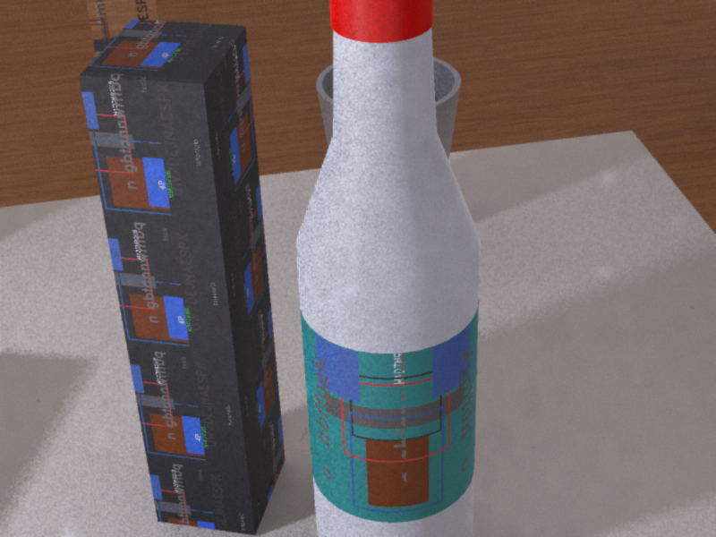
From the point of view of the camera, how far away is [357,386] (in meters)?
0.40

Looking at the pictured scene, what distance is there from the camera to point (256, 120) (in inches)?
84.97

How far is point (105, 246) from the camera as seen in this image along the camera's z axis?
660 mm

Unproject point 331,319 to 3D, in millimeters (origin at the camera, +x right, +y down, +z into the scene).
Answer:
(-8, 16, 389)

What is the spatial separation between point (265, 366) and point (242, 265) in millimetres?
57

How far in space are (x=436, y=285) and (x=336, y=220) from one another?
0.04m

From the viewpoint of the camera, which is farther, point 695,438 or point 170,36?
point 695,438

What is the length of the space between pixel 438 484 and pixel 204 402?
3.55 inches

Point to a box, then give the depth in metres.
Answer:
(190, 264), 0.412 metres

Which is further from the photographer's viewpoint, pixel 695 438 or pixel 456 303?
pixel 695 438

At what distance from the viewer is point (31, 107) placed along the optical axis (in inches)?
87.81

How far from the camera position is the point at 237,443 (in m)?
0.45

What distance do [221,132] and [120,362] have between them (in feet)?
0.70

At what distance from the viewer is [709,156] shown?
2.00 meters

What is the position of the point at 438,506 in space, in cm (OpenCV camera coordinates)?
(2.9, 8.4, 43.2)

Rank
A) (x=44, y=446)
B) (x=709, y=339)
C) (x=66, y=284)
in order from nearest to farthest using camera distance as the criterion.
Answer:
(x=44, y=446) < (x=709, y=339) < (x=66, y=284)

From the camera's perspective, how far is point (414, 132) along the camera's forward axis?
0.36 metres

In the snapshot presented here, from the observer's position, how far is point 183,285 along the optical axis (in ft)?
1.37
